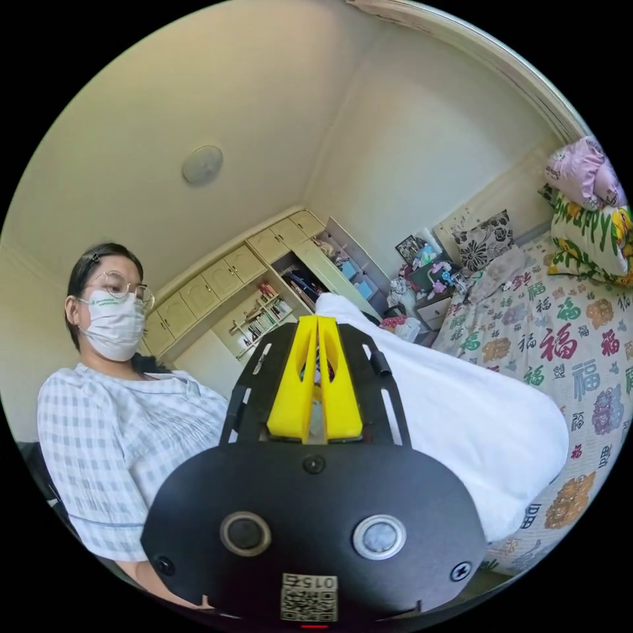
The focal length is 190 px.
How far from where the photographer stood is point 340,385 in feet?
0.24

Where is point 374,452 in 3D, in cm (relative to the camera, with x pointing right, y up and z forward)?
(1.7, -3.9, 4.6)

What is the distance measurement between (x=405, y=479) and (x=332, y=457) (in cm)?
2.3

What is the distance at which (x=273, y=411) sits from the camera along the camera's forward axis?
6.4cm

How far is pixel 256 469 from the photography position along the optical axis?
1.67 inches

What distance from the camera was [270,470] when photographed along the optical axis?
0.04 m

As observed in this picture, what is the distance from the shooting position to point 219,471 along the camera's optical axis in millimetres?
40

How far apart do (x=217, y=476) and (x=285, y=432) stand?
0.03 meters

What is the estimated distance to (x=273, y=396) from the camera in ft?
0.23

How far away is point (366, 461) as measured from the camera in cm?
4.4

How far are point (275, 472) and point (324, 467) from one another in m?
0.01

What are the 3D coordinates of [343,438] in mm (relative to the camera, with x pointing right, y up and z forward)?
(9, -40, 58)

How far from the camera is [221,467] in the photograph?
0.136 feet

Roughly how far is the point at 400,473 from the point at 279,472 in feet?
0.12

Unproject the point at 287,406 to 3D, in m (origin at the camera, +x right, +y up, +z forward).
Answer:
(-0.012, -0.032, 0.066)

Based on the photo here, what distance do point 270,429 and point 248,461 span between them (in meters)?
0.02

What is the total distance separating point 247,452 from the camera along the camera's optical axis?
1.82 inches
